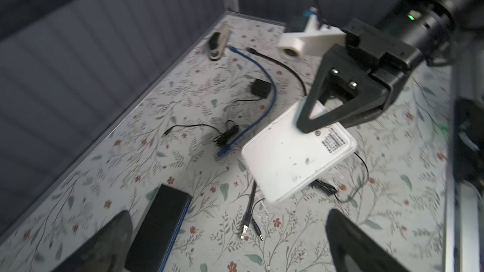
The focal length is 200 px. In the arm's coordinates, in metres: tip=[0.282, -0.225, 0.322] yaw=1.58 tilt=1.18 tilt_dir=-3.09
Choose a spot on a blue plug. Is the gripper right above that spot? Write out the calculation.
Blue plug: at (222, 151)
Going straight down, the gripper lands at: (246, 271)
Error right in the picture ≈ -0.037 m
Error up in the picture ≈ 0.205 m
Picture right, in the arm's axes = (cos(yaw), sin(yaw)) = (cos(1.58), sin(1.58)) = (-0.009, 1.000)
Picture up, in the arm's axes = (-sin(yaw), cos(yaw)) = (-1.000, -0.009)
Move = error right × picture right + error up × picture up = -0.037 × (-0.009, 1.000) + 0.205 × (-1.000, -0.009) = (-0.205, -0.039) m
New position = tip + move = (0.282, -0.225) + (-0.205, -0.039) = (0.077, -0.264) m
Length of the move = √((-0.205)² + (-0.039)²) = 0.209 m
Lined up (within 0.02 m)? 0.209 ≥ 0.02, so no
